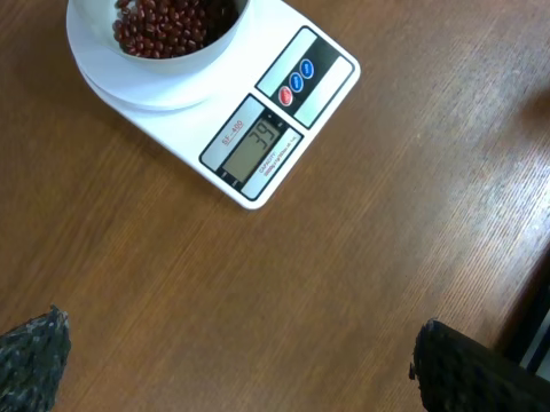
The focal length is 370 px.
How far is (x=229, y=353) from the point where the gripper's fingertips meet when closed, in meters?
0.213

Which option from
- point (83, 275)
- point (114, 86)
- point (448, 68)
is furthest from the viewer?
point (448, 68)

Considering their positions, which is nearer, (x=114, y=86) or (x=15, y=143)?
(x=114, y=86)

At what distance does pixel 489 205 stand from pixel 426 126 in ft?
0.277

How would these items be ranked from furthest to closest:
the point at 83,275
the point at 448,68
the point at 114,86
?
the point at 448,68 > the point at 83,275 > the point at 114,86

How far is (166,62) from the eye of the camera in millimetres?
228

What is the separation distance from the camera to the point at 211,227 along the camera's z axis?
30.0cm

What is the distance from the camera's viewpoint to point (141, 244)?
294mm

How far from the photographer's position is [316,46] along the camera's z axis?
0.305 metres

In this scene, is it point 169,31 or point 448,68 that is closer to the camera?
point 169,31

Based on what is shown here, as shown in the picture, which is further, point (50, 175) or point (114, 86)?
point (50, 175)

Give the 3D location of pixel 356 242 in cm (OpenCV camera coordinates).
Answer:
(6.6, 3.0, 30.9)

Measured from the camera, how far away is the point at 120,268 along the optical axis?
0.290m

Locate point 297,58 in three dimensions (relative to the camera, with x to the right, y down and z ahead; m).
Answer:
(0.018, -0.119, 0.302)

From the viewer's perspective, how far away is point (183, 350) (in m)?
0.287

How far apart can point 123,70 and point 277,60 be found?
120 mm

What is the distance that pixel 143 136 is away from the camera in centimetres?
30.4

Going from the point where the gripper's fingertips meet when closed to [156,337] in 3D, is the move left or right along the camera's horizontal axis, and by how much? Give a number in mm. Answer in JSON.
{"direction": "left", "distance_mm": 86}

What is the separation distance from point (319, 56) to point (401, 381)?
0.269 metres

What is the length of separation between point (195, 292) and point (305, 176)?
0.426 ft

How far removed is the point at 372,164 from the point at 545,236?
0.157 m

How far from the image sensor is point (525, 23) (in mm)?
346

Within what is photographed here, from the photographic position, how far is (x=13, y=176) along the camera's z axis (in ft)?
0.955

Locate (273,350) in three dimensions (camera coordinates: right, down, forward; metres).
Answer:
(-0.002, 0.114, 0.293)

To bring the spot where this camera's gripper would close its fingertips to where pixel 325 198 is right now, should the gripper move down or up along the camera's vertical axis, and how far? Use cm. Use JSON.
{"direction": "up", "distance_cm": 4.0}

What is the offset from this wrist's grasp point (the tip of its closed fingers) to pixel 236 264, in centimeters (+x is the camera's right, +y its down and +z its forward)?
(-2.4, 1.3, 20.4)

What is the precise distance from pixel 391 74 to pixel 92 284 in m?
0.306
